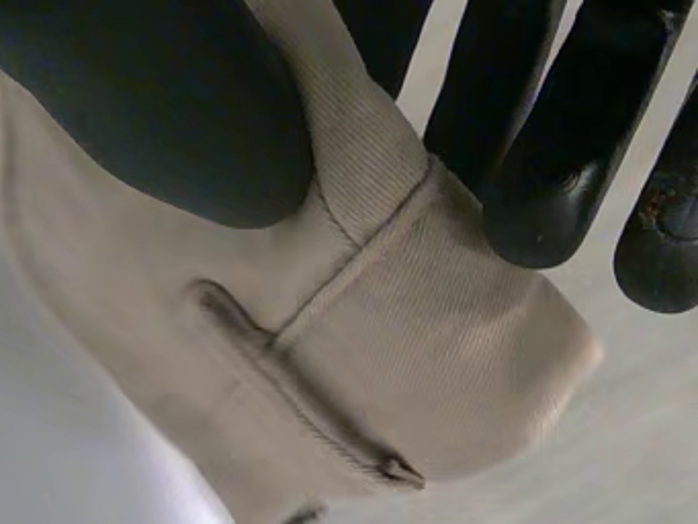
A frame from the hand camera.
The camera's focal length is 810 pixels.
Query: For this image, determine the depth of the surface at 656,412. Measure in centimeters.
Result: The camera is 54.8 centimeters from the surface at 656,412.
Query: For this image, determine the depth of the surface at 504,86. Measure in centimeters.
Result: The camera is 13.3 centimeters from the surface at 504,86.
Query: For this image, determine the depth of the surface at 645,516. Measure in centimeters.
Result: The camera is 53.9 centimeters from the surface at 645,516.
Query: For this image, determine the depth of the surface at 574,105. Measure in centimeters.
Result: The camera is 11.7 centimeters from the surface at 574,105.
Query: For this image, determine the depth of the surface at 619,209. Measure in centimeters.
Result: The camera is 57.4 centimeters from the surface at 619,209.
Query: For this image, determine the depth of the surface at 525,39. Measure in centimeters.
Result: The camera is 13.2 centimeters from the surface at 525,39.
